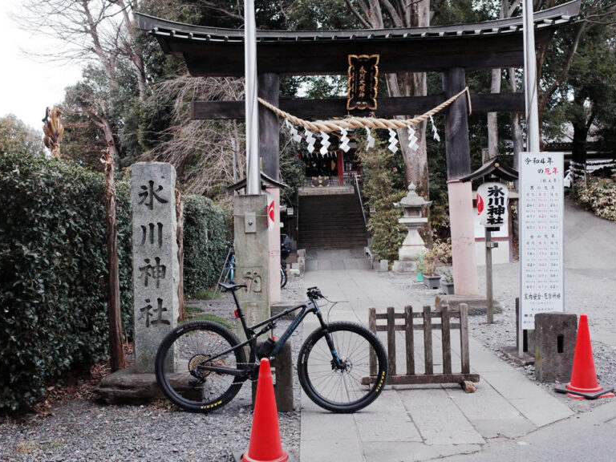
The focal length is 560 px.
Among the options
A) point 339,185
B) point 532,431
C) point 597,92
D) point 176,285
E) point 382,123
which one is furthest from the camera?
point 339,185

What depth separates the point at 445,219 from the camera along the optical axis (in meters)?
25.5

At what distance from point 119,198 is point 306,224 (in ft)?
73.1

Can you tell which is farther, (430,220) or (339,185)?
(339,185)

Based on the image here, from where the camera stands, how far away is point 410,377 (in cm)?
612

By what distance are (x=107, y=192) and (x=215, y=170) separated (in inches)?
578

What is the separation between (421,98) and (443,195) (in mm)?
15084

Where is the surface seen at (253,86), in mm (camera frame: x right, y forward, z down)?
(-855, 8896, -2287)

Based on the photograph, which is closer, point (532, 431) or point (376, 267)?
point (532, 431)

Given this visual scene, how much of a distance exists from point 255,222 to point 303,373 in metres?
2.43

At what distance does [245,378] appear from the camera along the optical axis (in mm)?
5457

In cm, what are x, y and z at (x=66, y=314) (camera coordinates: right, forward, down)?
(-243, 568, 84)

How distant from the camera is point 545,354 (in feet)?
21.0

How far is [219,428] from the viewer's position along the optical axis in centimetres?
500

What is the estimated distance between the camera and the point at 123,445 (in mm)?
4599

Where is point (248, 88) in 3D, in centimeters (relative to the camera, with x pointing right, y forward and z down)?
(-95, 898, -227)

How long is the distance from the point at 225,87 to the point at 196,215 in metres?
8.44

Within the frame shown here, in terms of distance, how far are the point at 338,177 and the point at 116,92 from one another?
1513cm

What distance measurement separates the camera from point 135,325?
19.2 feet

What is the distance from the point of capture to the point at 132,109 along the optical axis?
1037 inches

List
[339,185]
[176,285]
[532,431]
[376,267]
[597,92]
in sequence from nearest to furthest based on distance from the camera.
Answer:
[532,431]
[176,285]
[376,267]
[597,92]
[339,185]

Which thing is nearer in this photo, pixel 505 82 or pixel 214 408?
pixel 214 408

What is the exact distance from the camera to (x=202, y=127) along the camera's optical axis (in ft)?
70.6
